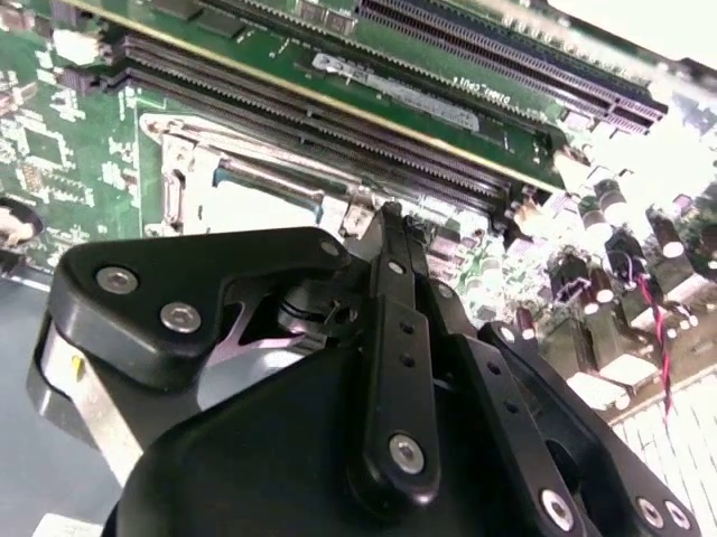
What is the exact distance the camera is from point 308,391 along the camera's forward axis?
0.07 m

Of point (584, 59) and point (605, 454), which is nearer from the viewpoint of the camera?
point (605, 454)

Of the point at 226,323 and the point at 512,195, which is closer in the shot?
the point at 226,323

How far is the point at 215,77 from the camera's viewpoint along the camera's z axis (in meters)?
0.14

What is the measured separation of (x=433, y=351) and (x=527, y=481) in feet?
0.14

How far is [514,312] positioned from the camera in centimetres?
19.8

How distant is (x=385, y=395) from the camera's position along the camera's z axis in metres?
0.07

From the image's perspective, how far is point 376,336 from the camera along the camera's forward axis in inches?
3.32

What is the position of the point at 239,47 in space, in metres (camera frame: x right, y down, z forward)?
(-0.029, -0.055, 0.110)

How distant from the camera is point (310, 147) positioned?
0.15 meters

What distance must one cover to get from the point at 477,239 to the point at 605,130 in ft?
0.19

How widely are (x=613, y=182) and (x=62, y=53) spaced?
17.4 centimetres

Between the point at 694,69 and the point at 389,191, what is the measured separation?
9.4 centimetres

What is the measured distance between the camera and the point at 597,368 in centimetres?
17.7

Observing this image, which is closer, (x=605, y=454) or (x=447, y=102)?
(x=605, y=454)

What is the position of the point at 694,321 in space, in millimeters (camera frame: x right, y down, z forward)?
(124, 20, 161)

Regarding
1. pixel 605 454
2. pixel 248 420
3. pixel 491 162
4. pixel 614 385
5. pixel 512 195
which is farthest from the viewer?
pixel 614 385

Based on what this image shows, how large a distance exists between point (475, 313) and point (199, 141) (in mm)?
135

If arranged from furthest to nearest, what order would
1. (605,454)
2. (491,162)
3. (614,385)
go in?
(614,385) > (491,162) > (605,454)

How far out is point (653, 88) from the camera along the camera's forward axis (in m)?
0.12

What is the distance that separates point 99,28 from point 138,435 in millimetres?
118

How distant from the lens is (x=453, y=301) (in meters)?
0.12

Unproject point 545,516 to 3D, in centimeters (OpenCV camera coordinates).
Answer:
(2.6, 3.5, 6.1)
